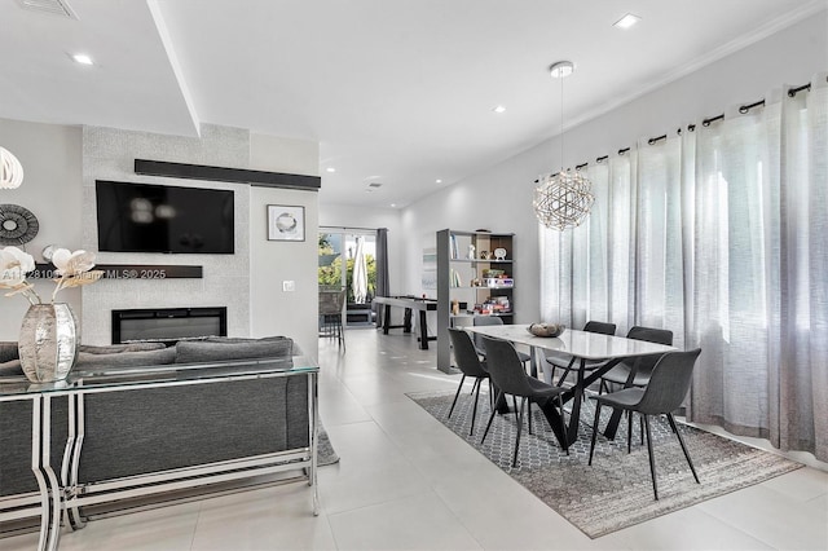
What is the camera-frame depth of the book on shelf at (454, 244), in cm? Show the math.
Edge pixels: (451, 233), (453, 259)
Actual size across the line of sight ≈ 36.3 cm
Size in pixels = √((453 − 451)² + (259 − 233)²) = 26 px
Focal length ≈ 400 px
Distance = focal length × actual size ÷ size in pixels = 400 × 36.3 ÷ 26 = 558.5 cm
